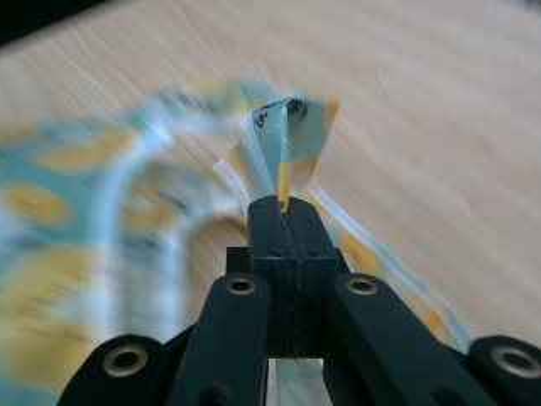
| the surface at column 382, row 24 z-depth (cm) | 36.3 |
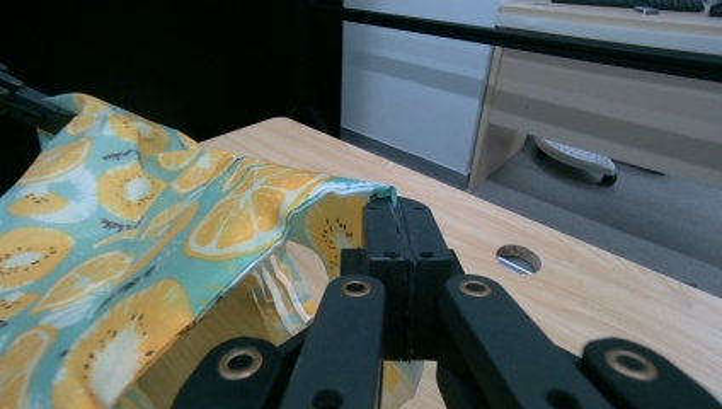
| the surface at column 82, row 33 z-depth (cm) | 95.4 |
